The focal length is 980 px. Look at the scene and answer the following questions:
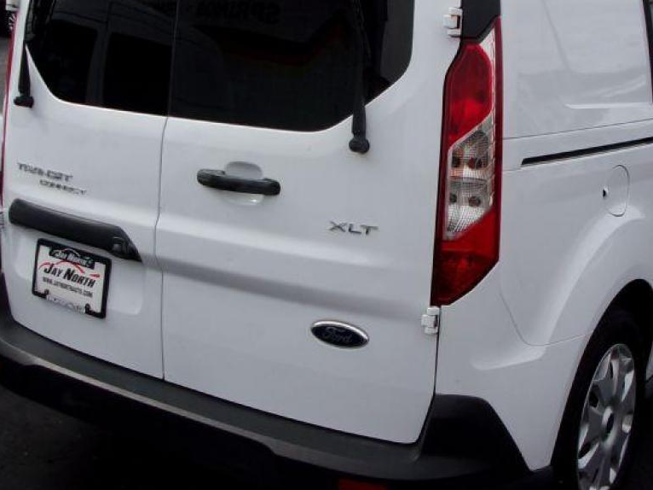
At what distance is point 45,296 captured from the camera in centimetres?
317

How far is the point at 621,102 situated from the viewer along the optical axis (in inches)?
117

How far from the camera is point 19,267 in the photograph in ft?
10.8

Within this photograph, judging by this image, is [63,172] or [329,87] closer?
[329,87]

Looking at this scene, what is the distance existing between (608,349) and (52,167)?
1810 millimetres

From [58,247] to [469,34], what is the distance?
152 cm

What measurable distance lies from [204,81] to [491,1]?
0.83 meters

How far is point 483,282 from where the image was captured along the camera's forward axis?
7.97 feet

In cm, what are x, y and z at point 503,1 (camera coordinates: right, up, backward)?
(45, 61, -241)

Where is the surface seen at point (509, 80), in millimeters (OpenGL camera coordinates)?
(460, 413, -2417)

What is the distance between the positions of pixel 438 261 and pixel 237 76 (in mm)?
754

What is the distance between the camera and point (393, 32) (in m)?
2.39

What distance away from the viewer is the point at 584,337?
2753 mm

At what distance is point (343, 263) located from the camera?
8.11 feet

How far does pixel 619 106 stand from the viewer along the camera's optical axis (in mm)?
2948

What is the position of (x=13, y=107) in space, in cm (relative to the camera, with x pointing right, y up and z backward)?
(-101, 45, -321)

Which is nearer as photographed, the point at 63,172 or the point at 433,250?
the point at 433,250

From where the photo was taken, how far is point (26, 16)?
10.5 ft

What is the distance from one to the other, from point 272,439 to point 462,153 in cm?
91

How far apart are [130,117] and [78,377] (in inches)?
31.7
